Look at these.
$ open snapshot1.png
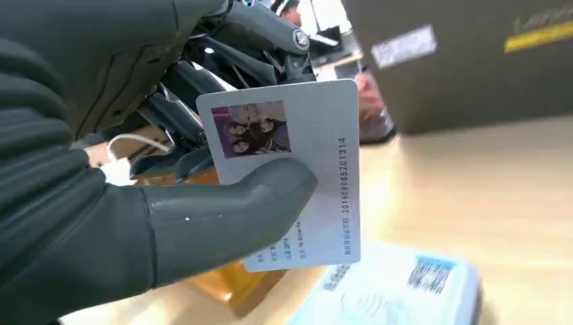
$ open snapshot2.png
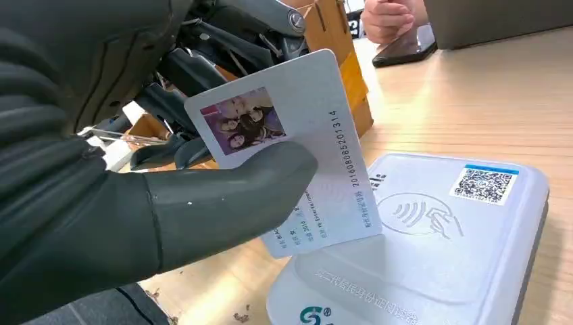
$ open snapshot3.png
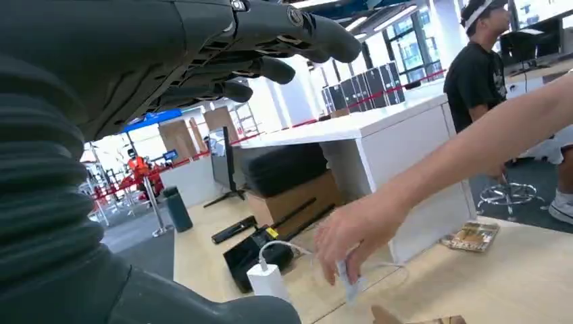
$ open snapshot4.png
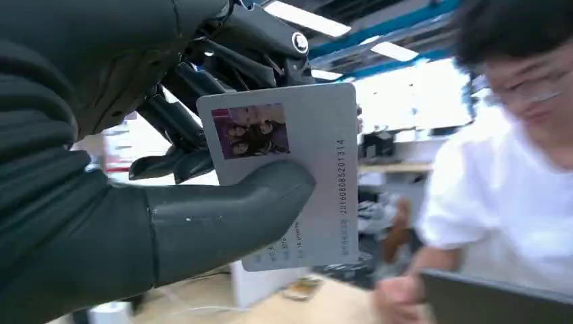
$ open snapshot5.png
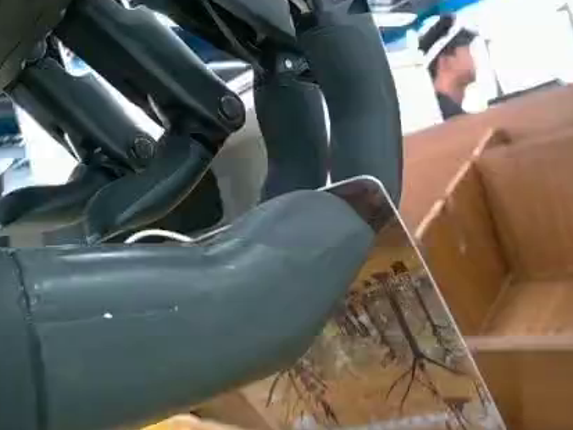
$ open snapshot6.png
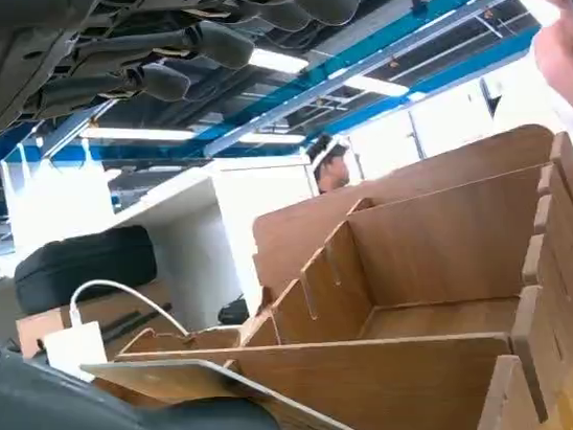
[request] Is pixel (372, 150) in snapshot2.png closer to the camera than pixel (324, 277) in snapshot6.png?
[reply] no
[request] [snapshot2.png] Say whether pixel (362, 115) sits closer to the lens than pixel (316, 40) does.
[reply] no
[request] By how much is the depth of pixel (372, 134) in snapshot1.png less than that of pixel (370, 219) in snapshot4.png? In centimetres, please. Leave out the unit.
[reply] 139.1
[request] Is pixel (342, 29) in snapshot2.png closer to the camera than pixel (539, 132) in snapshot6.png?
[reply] no
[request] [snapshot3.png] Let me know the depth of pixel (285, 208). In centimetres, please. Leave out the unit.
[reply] 70.1
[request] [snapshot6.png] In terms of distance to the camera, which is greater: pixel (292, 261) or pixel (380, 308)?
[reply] pixel (292, 261)
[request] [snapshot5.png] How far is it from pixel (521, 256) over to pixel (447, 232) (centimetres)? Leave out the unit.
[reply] 3.9
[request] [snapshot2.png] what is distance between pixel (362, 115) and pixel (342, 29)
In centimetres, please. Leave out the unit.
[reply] 7.4
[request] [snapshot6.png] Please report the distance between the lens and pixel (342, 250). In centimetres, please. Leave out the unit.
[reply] 22.1
